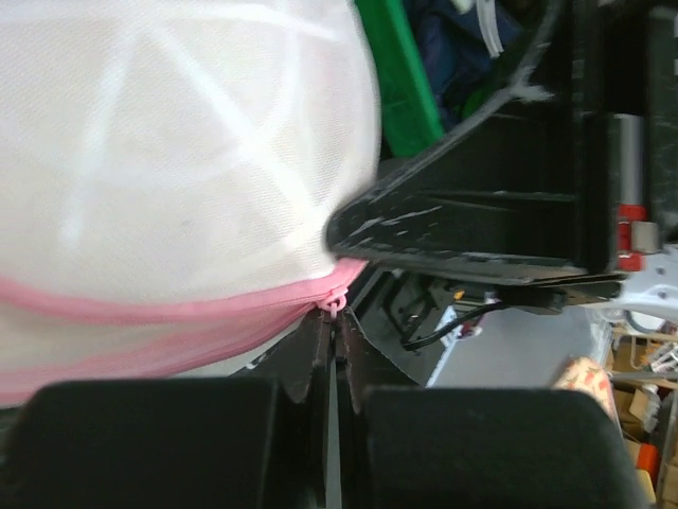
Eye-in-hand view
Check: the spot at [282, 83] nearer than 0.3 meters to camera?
yes
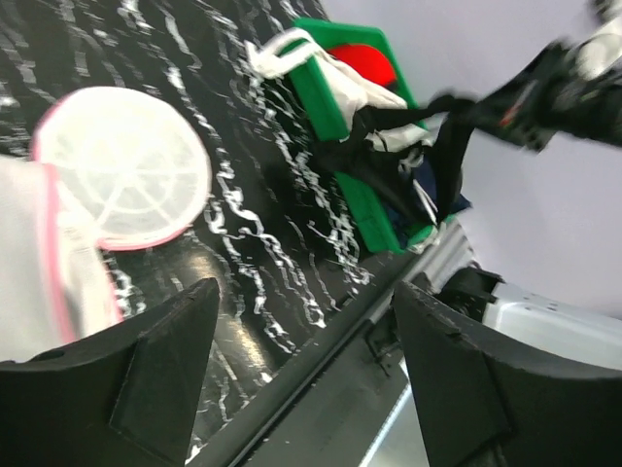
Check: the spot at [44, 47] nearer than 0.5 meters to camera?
yes
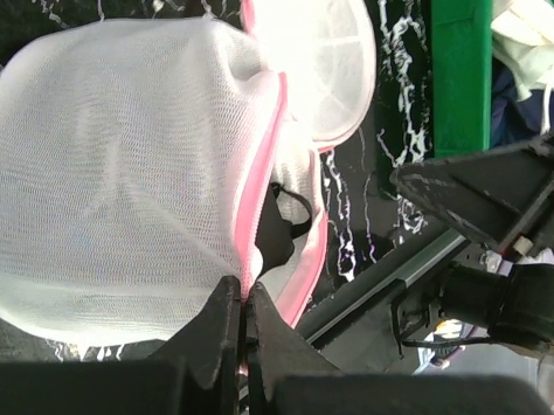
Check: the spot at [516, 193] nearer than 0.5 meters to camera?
yes
